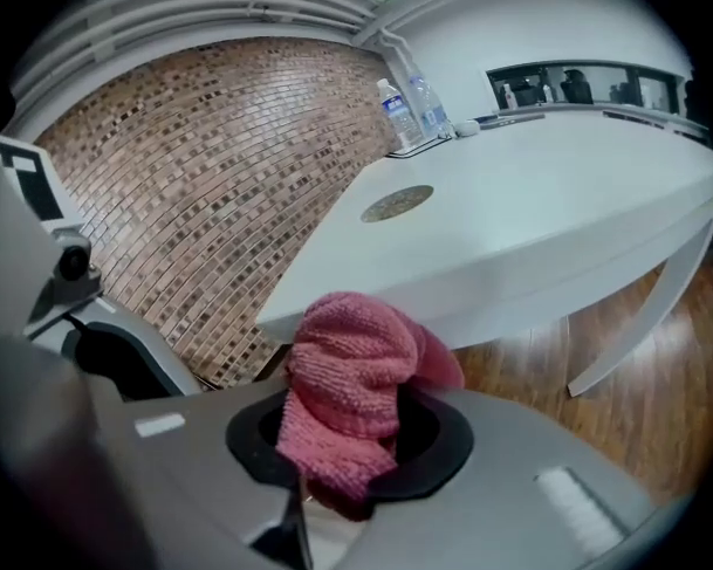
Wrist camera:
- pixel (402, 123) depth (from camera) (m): 0.39
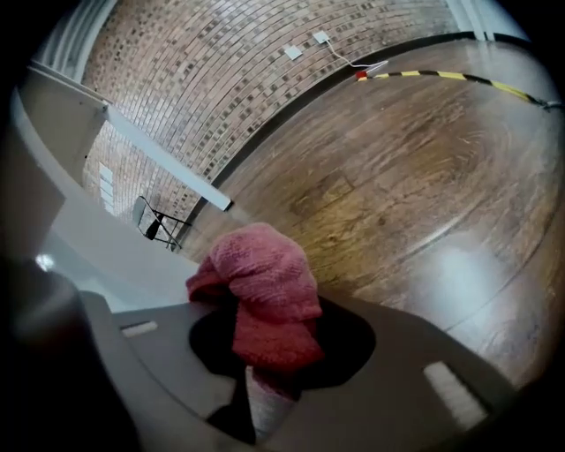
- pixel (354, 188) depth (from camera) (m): 0.16
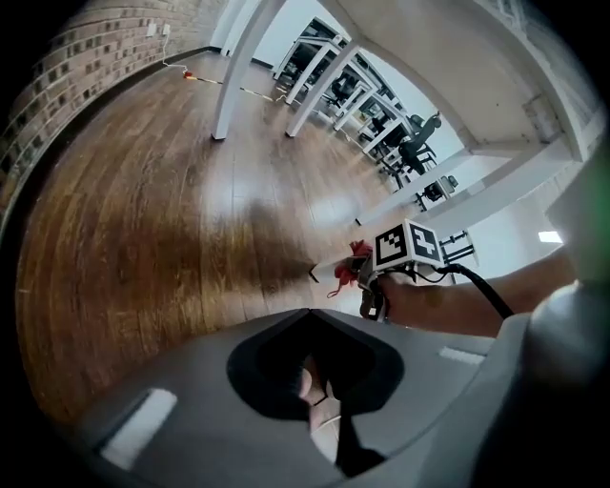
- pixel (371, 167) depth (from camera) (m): 1.70
